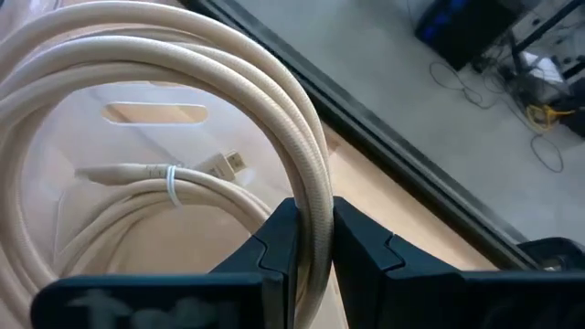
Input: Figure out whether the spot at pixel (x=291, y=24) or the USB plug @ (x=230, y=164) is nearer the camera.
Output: Between the USB plug @ (x=230, y=164) and the spot at pixel (x=291, y=24), the lens is nearest to the USB plug @ (x=230, y=164).
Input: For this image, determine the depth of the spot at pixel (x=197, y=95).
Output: The spot at pixel (x=197, y=95) has a depth from the camera of 268 mm.
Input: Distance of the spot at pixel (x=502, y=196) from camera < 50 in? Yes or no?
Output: no
